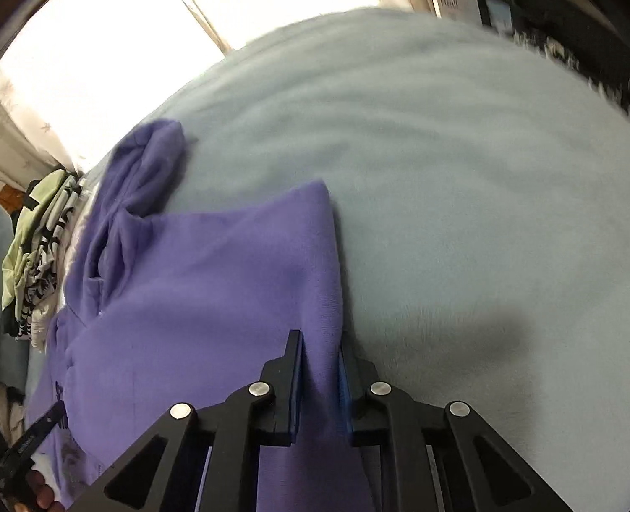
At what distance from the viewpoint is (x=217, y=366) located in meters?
0.129

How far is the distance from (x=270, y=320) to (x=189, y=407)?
7.1 cm

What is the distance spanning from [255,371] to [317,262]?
0.216 feet

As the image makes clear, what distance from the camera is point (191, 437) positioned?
5.7 cm

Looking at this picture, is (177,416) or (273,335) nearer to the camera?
(177,416)

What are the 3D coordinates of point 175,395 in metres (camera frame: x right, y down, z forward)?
(-0.086, 0.085, 0.125)

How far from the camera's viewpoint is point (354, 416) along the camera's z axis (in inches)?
2.82

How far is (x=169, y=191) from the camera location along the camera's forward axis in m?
0.247

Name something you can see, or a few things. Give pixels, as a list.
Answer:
- bed (475, 166)

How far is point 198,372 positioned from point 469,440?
0.139 m

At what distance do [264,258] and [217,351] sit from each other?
6.1 centimetres

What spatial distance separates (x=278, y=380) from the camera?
87 mm

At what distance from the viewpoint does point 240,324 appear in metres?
0.137

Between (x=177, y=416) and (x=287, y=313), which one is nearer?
(x=177, y=416)

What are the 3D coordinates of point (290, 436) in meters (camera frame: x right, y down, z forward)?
(-0.007, 0.054, 0.064)

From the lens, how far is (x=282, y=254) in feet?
0.479

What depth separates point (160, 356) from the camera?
141mm

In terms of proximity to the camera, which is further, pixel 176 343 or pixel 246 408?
pixel 176 343
